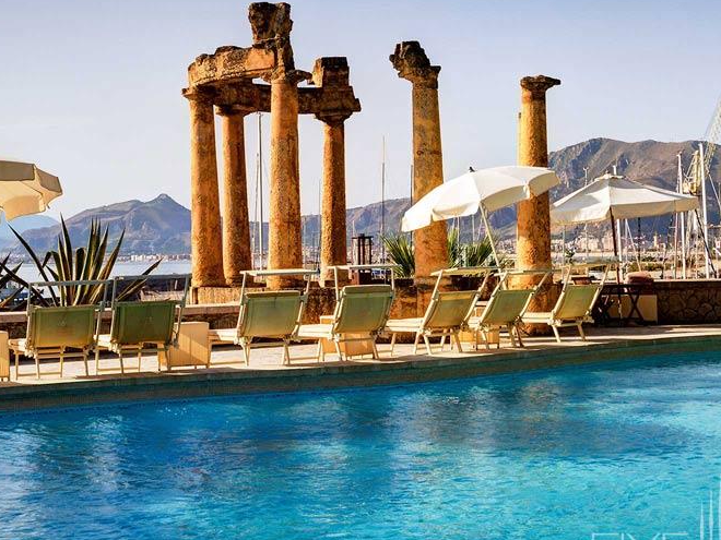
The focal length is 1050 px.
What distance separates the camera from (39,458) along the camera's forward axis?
791 centimetres

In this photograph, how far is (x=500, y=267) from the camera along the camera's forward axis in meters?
14.4

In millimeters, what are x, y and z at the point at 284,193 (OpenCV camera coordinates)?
(-1187, -1196, 16393)

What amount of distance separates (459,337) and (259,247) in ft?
48.8

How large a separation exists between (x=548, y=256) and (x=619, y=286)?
6.50 feet

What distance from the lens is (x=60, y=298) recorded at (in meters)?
13.6

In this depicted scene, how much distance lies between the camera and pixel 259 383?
10963mm

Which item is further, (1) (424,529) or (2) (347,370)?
(2) (347,370)

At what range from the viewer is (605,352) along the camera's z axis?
13.5 m

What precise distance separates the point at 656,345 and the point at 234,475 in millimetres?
8351

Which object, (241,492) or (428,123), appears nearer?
(241,492)

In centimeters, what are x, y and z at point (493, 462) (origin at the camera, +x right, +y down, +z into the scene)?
(95, 137, 753)

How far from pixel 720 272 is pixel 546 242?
38.3 m

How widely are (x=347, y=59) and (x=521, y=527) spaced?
1459cm

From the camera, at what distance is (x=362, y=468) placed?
743cm

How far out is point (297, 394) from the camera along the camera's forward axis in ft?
36.0

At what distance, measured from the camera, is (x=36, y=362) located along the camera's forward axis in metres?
11.0

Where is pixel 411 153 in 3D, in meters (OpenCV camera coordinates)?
(0.77, -1.77, 15.90)

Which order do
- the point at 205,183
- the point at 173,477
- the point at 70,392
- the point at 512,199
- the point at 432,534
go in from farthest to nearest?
the point at 205,183 > the point at 512,199 > the point at 70,392 > the point at 173,477 > the point at 432,534

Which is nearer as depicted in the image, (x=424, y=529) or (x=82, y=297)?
(x=424, y=529)

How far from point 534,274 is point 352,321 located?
12.9ft

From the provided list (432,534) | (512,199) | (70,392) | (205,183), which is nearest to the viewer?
(432,534)

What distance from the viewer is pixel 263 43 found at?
16.2 metres
